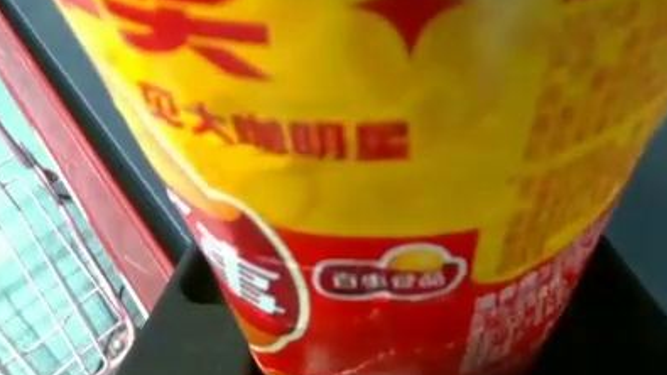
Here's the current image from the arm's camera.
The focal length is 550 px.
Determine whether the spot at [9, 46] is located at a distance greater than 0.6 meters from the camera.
No
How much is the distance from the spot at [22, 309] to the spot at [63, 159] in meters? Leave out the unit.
1.104
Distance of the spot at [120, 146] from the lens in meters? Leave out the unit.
0.266
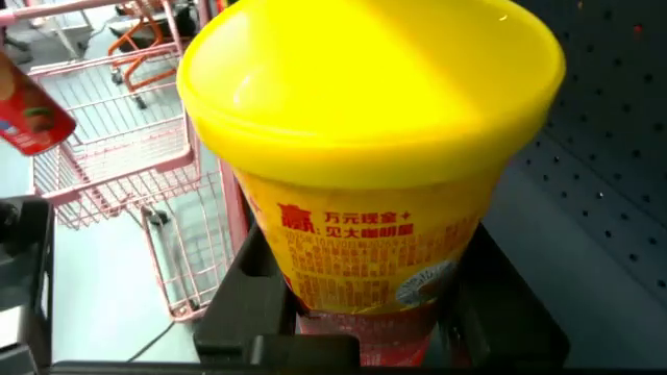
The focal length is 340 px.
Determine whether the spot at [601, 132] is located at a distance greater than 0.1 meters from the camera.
Yes
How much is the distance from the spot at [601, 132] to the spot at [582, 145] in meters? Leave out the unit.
0.021
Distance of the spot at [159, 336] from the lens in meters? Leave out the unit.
1.147
